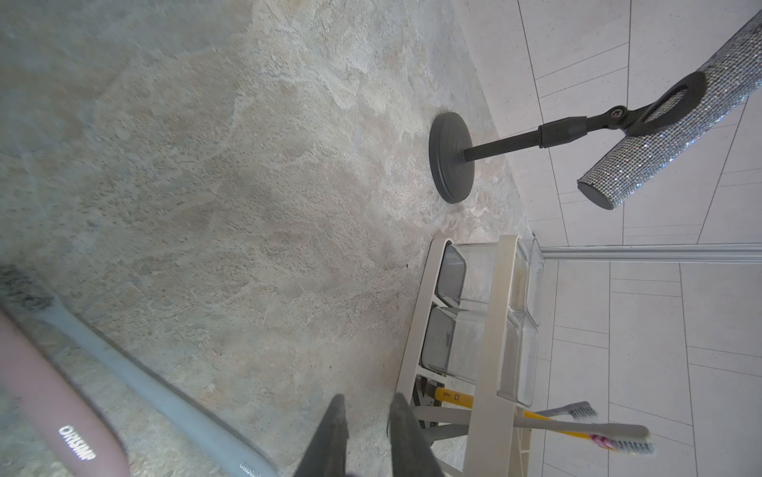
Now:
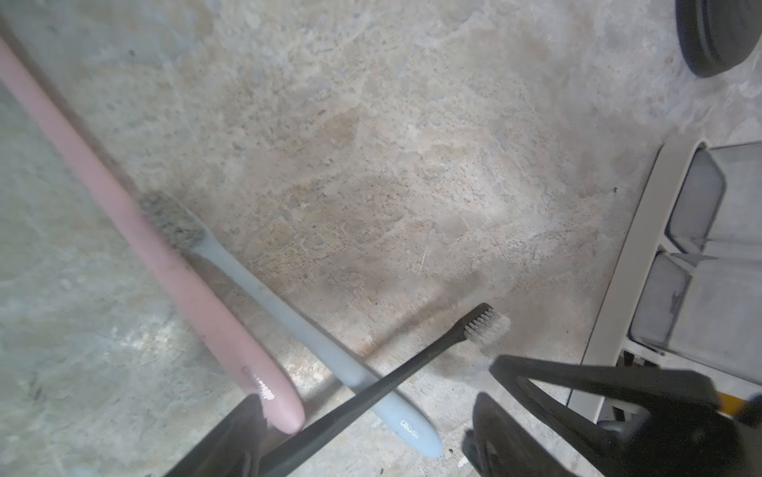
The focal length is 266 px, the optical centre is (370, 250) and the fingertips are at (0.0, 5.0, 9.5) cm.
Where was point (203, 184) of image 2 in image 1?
[46, 253]
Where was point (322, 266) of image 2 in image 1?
[168, 324]
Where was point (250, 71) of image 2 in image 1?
[115, 169]
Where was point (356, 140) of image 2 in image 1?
[210, 225]
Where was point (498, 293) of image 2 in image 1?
[328, 339]
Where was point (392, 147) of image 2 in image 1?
[241, 231]
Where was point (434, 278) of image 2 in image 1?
[274, 330]
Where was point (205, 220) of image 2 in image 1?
[44, 285]
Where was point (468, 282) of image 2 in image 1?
[304, 332]
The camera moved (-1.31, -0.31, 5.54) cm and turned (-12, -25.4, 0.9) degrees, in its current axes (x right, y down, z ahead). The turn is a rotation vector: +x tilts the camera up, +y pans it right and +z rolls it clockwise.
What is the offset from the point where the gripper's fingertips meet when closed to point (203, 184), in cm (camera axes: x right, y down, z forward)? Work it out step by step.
Same point in image 1: (46, 253)
Lens distortion: small
Corrected for the turn = (46, 253) rotated by (12, 25.4, -0.9) degrees = (242, 206)
Shift in x = 242 - 203 = 39 px
Pixels from centre = 242 - 370 = -128 px
Depth = (focal length * move right - pixels from centre * move ahead) / shift = (266 * (-1.31) - (-128) * 5.54) / 39 = (-348.46 - (-709.12)) / 39 = 360.66 / 39 = 9.2 cm
Right of the camera = (x - centre x) * depth / focal length = (203 - 370) * 9.2 / 266 = -5.8 cm
Down from the camera = (y - centre y) * depth / focal length = (184 - 250) * 9.2 / 266 = -2.3 cm
Offset = (right, down, depth) - fingertips = (-5.8, -2.3, 9.2) - (0.0, 5.0, 9.5) = (-5.8, -7.3, -0.3) cm
Is that point where the fingertips would close? no
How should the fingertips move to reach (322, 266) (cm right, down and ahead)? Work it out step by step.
Same point in image 1: (168, 324)
Lens distortion: small
Corrected for the turn = (168, 324) rotated by (12, 25.4, -0.9) degrees = (318, 259)
Shift in y = 259 - 266 = -7 px, too small to triangulate
Depth by eye ~ 11.6 cm
Right of the camera = (x - centre x) * depth / focal length = (322 - 370) * 11.6 / 266 = -2.1 cm
Down from the camera = (y - centre y) * depth / focal length = (266 - 250) * 11.6 / 266 = 0.7 cm
Offset = (right, down, depth) - fingertips = (-2.1, 0.7, 11.6) - (0.0, 5.0, 9.5) = (-2.1, -4.3, 2.1) cm
Is that point where the fingertips would close? no
